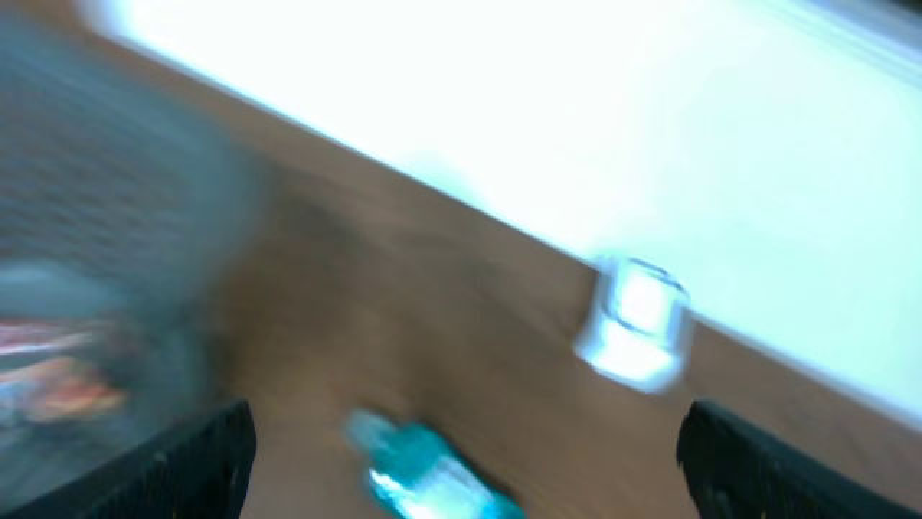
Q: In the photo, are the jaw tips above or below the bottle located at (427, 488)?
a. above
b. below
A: a. above
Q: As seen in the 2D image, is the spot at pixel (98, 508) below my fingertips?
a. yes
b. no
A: a. yes
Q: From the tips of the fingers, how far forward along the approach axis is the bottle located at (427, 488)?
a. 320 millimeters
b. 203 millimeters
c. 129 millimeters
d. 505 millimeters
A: b. 203 millimeters
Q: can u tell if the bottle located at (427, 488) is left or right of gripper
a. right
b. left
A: b. left
